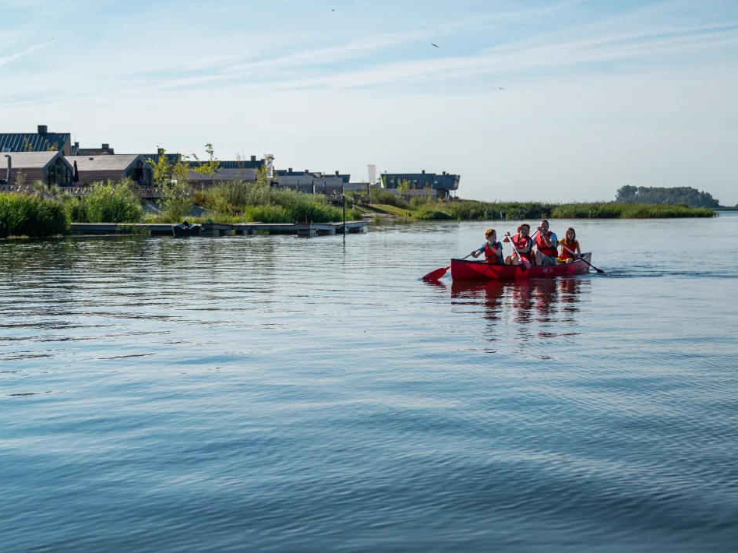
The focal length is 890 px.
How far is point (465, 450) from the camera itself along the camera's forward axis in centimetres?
672

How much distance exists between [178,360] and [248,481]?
5068 millimetres

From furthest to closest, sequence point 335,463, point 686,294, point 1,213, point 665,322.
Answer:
point 1,213 → point 686,294 → point 665,322 → point 335,463

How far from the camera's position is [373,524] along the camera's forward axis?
5.20 metres

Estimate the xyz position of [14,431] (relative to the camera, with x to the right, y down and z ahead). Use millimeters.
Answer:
(-2953, 1288, 7334)

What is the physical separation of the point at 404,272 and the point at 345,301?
795 cm

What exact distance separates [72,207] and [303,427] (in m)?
46.5

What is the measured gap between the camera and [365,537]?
16.5ft

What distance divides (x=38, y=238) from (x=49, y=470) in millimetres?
38463

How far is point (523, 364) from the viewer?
10.6 meters

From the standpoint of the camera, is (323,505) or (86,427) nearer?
(323,505)

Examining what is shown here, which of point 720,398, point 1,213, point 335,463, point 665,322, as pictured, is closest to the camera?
point 335,463

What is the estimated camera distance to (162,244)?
129 feet

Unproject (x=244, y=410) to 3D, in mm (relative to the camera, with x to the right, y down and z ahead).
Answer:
(-1137, 1226, 8055)

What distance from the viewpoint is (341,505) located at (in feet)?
18.1

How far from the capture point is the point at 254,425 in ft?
24.6

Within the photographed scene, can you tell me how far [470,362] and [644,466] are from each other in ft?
14.7

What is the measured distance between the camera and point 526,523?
17.2 feet

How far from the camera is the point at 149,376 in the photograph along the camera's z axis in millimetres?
9759

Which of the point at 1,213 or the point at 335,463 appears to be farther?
the point at 1,213

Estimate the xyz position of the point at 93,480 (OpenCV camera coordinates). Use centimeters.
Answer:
(-188, 139, 600)

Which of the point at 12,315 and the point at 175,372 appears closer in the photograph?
the point at 175,372

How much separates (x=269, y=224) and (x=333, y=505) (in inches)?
1900
